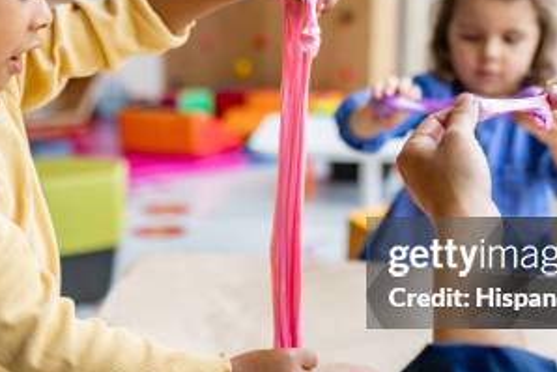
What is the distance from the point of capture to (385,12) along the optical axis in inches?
213

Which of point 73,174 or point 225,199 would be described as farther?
point 225,199

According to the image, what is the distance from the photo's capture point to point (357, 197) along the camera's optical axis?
3915 mm

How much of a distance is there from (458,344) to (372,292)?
54 cm

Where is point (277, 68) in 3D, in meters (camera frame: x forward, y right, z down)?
(6.00, -0.01, -0.86)

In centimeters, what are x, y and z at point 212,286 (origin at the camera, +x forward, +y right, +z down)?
(102, -8, 12)

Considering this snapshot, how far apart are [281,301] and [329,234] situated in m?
2.52

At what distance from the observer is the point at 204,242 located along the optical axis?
3.11m

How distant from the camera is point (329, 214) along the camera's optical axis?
3595mm

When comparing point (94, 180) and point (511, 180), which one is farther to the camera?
point (94, 180)

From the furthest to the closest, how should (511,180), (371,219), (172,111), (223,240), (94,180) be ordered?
(172,111) > (223,240) > (94,180) > (371,219) > (511,180)

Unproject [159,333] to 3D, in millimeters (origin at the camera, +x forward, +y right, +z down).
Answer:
(888, -127, 158)

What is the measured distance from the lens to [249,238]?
10.4ft

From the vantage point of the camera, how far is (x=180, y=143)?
4800 millimetres

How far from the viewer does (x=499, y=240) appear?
21.2 inches

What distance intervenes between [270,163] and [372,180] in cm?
204

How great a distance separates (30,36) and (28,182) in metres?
0.14

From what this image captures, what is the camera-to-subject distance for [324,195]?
13.0 feet

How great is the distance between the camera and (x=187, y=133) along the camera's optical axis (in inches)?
187

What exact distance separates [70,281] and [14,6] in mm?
1857

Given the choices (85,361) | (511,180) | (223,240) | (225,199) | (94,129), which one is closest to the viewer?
(85,361)

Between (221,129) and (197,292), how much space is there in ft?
13.0

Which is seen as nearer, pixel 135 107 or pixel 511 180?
pixel 511 180
